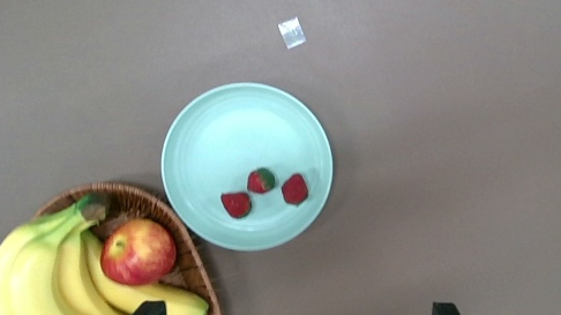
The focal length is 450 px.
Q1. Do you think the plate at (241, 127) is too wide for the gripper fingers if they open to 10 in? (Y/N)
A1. N.

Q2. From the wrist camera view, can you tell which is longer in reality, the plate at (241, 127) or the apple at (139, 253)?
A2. The plate.

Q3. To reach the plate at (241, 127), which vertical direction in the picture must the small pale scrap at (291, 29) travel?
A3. Down.

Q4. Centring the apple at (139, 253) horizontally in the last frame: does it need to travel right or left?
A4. Right.

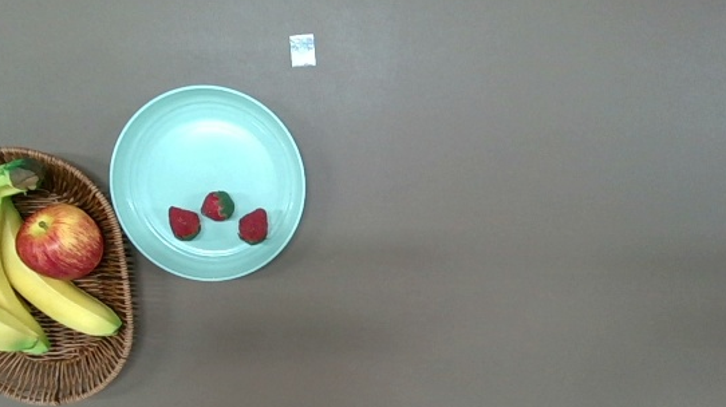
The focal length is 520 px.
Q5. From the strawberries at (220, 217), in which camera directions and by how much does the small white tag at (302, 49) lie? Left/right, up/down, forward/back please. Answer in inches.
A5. Right: 3.3 in / up: 6.6 in / back: 0.5 in.

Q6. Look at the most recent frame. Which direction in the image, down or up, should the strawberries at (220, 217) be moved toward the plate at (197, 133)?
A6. Up.

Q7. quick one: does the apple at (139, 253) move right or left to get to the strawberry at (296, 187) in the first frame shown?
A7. Right.

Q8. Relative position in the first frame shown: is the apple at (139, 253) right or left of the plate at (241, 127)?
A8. Left.

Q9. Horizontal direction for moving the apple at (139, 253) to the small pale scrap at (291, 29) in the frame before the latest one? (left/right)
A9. Right.

